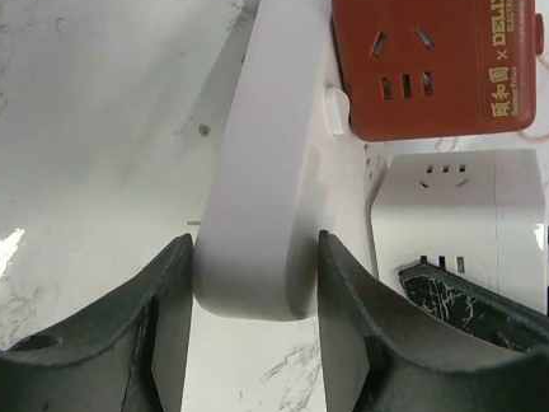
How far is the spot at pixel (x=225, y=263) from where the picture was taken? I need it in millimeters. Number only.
135
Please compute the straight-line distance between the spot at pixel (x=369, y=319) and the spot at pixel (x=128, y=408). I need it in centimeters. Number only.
4.1
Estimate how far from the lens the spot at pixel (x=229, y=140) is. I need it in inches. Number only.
5.9
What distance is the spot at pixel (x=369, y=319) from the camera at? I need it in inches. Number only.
3.4
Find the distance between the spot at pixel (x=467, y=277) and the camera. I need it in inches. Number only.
7.2
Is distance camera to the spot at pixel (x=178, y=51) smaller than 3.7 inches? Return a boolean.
false
